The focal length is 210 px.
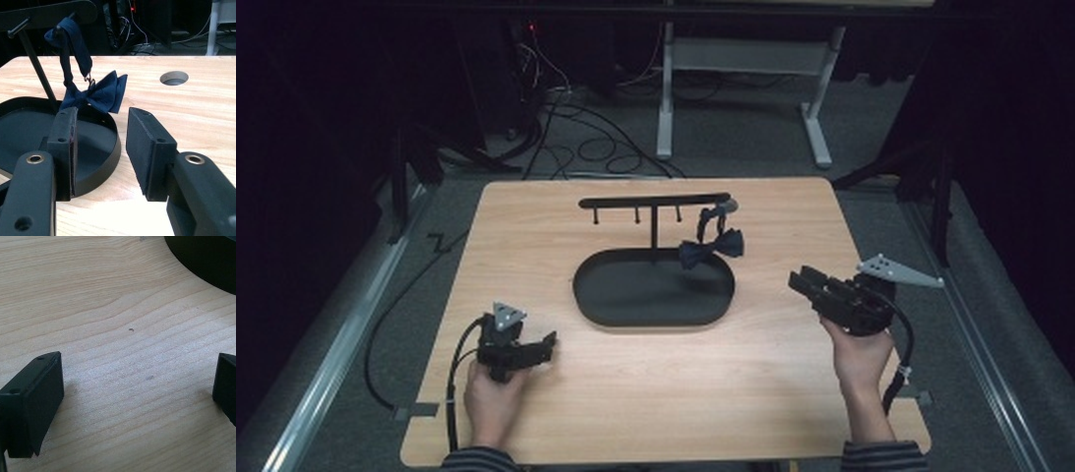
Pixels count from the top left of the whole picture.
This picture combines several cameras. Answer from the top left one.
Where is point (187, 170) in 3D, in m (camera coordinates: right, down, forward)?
(0.020, 0.016, 0.067)

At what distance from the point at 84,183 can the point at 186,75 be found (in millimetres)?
288

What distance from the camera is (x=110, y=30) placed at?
1.728 meters

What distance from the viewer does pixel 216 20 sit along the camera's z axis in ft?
4.723

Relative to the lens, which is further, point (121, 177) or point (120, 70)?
point (120, 70)

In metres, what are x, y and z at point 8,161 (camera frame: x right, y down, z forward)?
(-0.178, 0.072, 0.325)

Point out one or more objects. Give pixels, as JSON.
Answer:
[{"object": "bow tie", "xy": [96, 92]}]

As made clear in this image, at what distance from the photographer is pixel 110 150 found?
1.007ft

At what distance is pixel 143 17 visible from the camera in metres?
1.846

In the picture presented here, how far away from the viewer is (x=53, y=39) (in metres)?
0.223

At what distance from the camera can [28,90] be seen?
503 mm

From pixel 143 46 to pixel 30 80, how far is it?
1.598 meters

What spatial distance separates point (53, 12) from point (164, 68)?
0.891 feet

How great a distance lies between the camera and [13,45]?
1.174 metres

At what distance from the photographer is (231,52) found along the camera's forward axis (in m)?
1.638

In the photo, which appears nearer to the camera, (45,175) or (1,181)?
(45,175)

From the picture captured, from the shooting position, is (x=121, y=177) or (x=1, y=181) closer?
(x=121, y=177)

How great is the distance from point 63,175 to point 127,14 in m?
1.995
